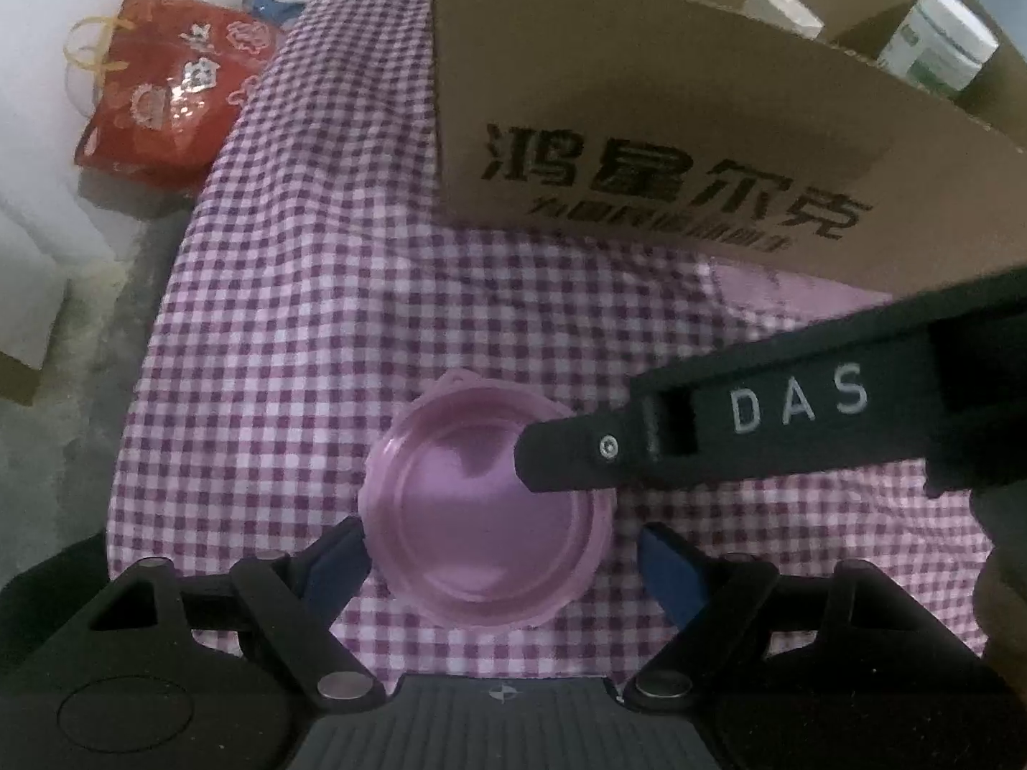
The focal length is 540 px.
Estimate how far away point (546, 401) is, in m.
0.139
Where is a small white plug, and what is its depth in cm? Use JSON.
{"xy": [783, 2], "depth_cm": 19.7}
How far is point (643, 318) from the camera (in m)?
0.183
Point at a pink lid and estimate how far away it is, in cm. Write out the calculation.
Position in the image: (490, 504)
Endpoints: (405, 405), (563, 607)
Span in pixels = sqrt((563 - 405)^2 + (607 - 405)^2) = 256 px
Real span ≈ 6.5 cm
Depth = focal length * real span / span in pixels = 540 * 6.5 / 256 = 13.7 cm
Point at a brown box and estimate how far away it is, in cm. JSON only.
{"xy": [684, 144], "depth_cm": 13.9}
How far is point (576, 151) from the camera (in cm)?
14.8
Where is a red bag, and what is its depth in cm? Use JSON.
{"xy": [172, 101], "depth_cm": 45.7}
